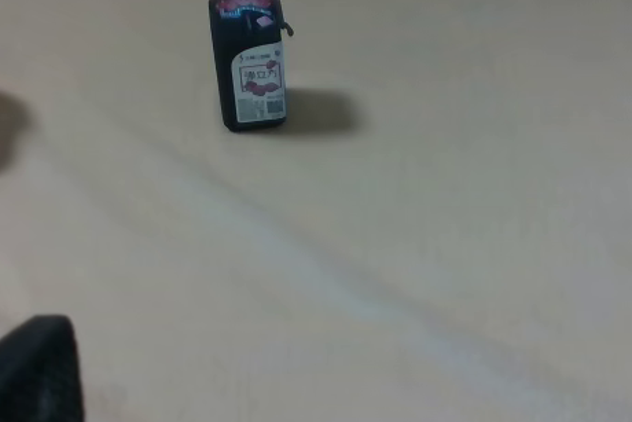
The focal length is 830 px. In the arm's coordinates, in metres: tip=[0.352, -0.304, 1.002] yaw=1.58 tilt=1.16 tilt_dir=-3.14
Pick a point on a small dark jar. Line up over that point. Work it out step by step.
Small dark jar: pixel (249, 61)
Going straight down, the gripper lands: below the picture
Gap right in the picture ≈ -0.048 m
Gap up in the picture ≈ 0.332 m
Picture right, in the arm's axes = (cos(yaw), sin(yaw)) = (cos(1.58), sin(1.58)) = (-0.009, 1.000)
Picture up, in the arm's axes = (-sin(yaw), cos(yaw)) = (-1.000, -0.009)
Move = gap right · picture right + gap up · picture up = -0.048 · (-0.009, 1.000) + 0.332 · (-1.000, -0.009) = (-0.332, -0.051) m
Goal = tip + move = (0.352, -0.304) + (-0.332, -0.051) = (0.020, -0.355) m
Length of the move = √((-0.332)² + (-0.051)²) = 0.336 m
Lined up already (within 0.02 m)? 0.336 ≥ 0.02, so no
